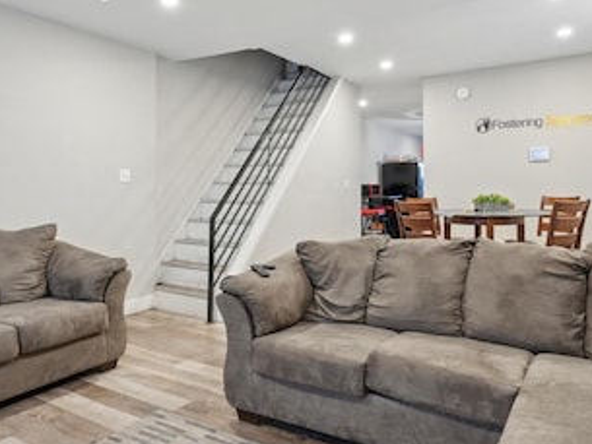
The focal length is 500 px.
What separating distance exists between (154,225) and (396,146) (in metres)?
8.19

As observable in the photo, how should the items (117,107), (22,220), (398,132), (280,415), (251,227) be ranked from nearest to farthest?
(280,415) < (22,220) < (117,107) < (251,227) < (398,132)

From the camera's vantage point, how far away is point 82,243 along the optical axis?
443 cm

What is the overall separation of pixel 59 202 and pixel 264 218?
7.31 ft

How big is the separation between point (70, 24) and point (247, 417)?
352 cm

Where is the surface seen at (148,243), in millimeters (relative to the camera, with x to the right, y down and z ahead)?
(-1581, 207, 5198)

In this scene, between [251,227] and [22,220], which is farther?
[251,227]

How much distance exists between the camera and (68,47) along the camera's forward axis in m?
4.15

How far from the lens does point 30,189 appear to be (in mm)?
3950

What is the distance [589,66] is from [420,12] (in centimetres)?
292

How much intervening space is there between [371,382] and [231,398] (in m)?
0.81

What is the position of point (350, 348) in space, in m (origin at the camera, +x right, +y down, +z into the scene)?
(0.25, 0.60, 2.51)

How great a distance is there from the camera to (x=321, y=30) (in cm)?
467

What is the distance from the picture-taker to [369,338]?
267 centimetres

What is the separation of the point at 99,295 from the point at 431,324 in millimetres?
2121

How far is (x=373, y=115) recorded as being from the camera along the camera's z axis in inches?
387

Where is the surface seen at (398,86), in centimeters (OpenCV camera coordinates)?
(151, -208, 748)

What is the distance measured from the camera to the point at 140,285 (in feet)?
16.8

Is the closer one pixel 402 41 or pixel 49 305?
pixel 49 305

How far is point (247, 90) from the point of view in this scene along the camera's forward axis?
692cm

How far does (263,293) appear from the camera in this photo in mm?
2710

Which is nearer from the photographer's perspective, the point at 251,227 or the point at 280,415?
the point at 280,415

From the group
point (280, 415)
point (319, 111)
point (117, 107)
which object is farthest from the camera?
point (319, 111)
